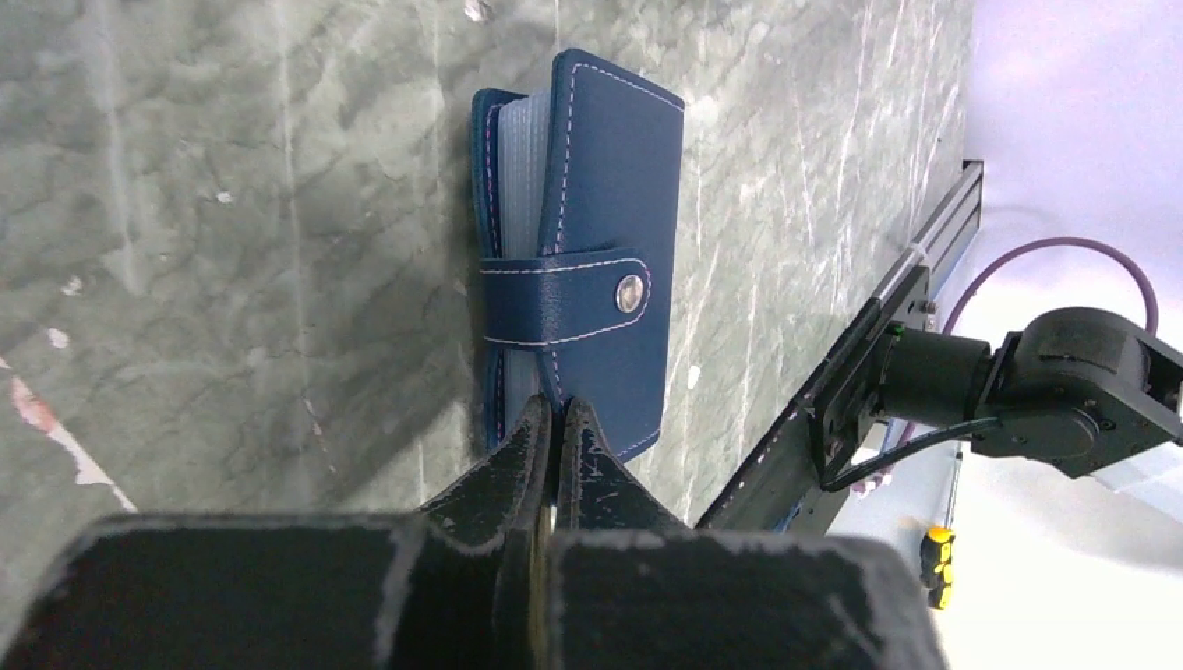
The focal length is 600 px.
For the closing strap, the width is 0.02 metres.
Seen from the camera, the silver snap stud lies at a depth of 0.15 metres.
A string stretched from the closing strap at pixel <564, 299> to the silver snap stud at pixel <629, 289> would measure 0.02 metres.
